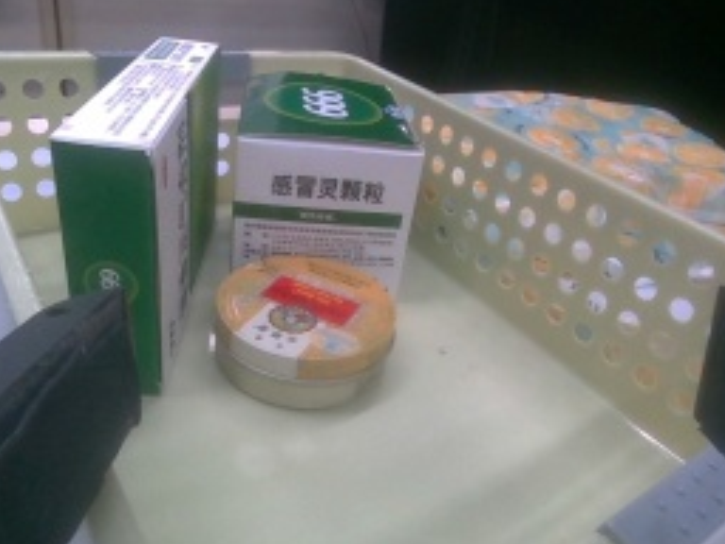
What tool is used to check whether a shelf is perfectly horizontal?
A spirit level
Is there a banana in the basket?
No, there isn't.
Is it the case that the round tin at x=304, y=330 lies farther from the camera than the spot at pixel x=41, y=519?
yep
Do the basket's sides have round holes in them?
Yes, they do.
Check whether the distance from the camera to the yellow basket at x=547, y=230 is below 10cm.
nope
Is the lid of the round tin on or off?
The lid is on, so the tin is shut.
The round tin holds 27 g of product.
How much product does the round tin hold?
27 g
